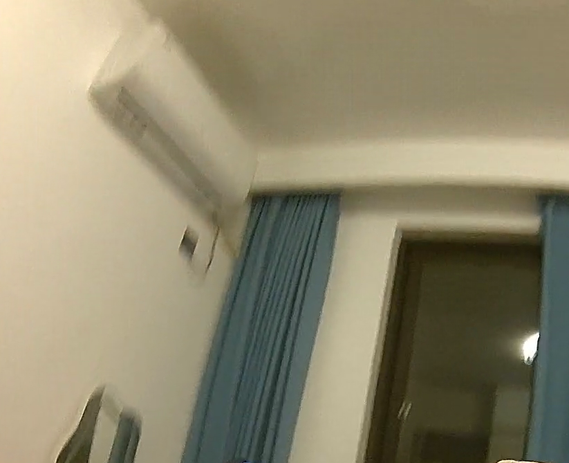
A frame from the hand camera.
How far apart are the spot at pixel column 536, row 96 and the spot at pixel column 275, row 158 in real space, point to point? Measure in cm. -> Somewhere around 113.0 cm.
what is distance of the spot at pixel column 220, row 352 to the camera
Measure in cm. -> Maybe 207.4 cm.
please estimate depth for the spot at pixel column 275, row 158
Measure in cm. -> Estimated at 229.8 cm.
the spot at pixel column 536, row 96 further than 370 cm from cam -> no
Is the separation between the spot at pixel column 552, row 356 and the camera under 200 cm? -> yes
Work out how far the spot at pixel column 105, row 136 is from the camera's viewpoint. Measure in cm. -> About 166.1 cm from the camera.
